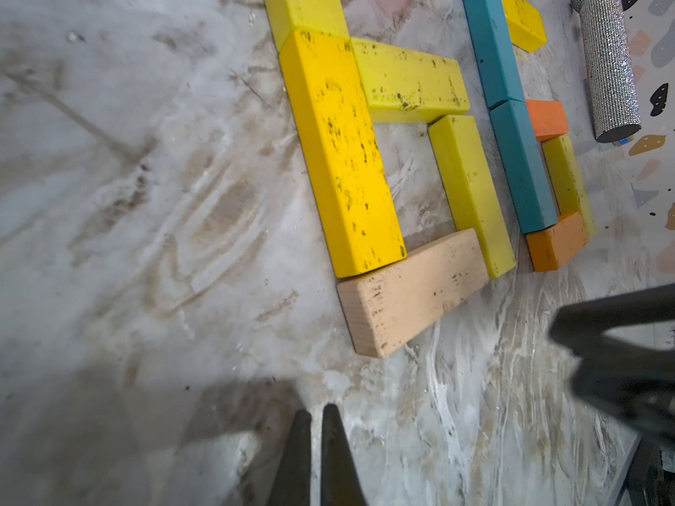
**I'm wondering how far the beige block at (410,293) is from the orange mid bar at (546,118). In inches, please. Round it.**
Roughly 9 in

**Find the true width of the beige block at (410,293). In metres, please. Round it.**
Roughly 0.03 m

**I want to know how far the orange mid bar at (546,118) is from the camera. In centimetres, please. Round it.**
Roughly 24 cm

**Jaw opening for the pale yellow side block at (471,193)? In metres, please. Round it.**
Roughly 0.03 m

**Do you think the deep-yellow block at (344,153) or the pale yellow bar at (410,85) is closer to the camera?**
The deep-yellow block

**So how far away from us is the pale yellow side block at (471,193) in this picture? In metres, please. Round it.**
Roughly 0.16 m

